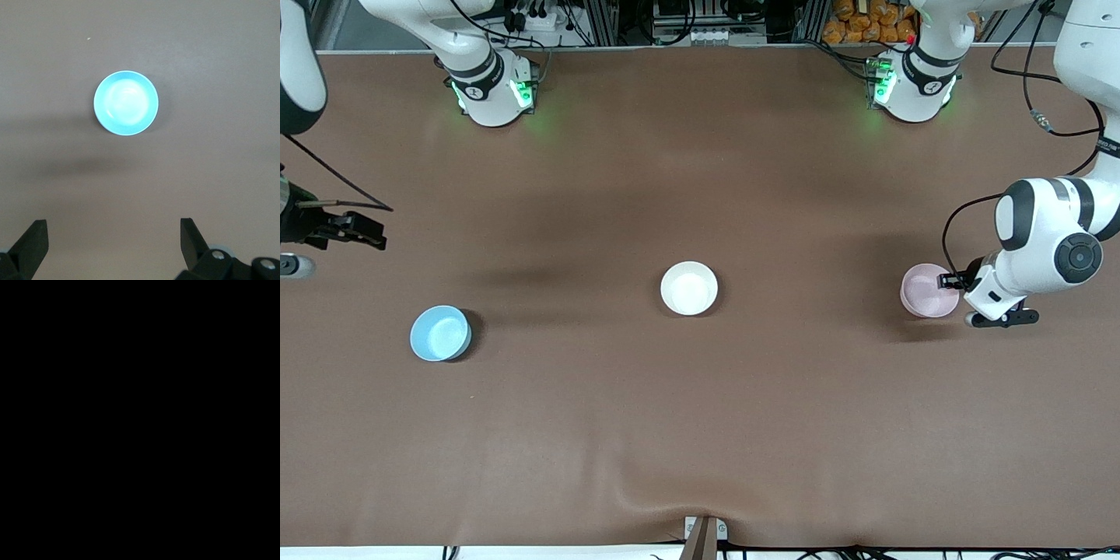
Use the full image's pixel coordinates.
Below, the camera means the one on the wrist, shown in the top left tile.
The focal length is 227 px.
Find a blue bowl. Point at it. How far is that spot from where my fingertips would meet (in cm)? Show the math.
Where the fingertips would meet: pixel (114, 223), depth ~ 16.4 cm
Blue bowl: pixel (126, 103), depth ~ 45.1 cm
Forward = object depth - fingertip depth = 45.1 - 16.4 = 28.7 cm
Right of the fingertips ~ 0.5 cm
Down from the fingertips ~ -13.5 cm
Distance = sqrt(forward**2 + right**2 + down**2) = sqrt(28.7**2 + 0.5**2 + (-13.5)**2) = 31.7 cm
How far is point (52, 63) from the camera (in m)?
0.44
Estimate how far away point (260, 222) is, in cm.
51.4
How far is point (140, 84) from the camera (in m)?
0.43
